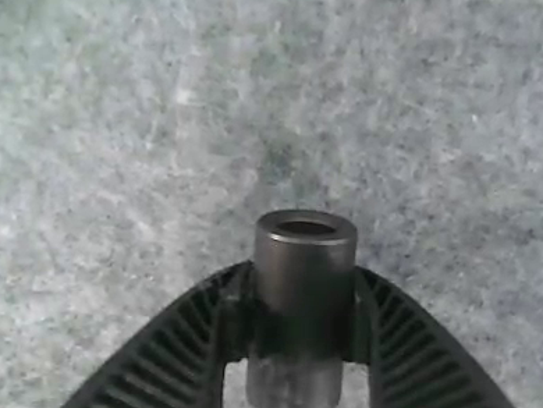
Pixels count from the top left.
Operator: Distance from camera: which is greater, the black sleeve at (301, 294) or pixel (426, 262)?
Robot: pixel (426, 262)
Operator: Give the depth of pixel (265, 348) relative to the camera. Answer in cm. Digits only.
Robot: 12
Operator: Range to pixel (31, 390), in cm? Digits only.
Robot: 15
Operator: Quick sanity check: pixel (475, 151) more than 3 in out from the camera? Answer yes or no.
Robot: Yes
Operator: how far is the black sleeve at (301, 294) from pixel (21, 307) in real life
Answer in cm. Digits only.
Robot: 7
